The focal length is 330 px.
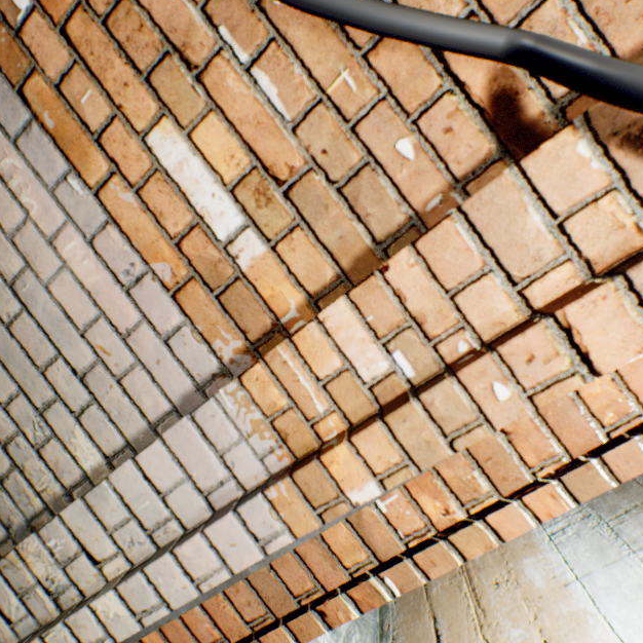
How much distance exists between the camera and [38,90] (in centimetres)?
79

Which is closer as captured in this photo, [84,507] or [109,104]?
[109,104]

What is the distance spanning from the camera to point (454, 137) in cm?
62

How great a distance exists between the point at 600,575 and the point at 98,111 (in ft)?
10.2

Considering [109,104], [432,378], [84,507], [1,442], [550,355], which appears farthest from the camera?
[1,442]

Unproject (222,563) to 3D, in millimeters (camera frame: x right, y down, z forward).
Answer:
(-210, 513, 693)

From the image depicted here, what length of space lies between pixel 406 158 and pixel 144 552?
1.08m

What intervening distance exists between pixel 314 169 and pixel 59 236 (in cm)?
68

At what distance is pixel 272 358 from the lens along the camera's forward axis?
2.19 feet

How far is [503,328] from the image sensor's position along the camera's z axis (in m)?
0.57

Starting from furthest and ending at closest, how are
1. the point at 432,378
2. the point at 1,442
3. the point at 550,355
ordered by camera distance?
the point at 1,442
the point at 432,378
the point at 550,355

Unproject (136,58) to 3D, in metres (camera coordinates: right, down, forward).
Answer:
(-0.41, -0.59, 0.73)

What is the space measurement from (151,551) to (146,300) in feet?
2.01

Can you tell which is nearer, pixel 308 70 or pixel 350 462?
pixel 350 462

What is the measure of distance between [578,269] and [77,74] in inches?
44.1

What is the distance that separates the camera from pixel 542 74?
51cm

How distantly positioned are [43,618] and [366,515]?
36.2 inches

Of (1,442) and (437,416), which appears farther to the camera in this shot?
(1,442)

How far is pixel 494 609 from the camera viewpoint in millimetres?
2093

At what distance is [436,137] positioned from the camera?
0.62 meters

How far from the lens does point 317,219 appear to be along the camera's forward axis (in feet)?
2.32

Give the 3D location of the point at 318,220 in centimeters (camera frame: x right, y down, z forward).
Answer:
(-1, -22, 71)

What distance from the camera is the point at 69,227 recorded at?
0.83m
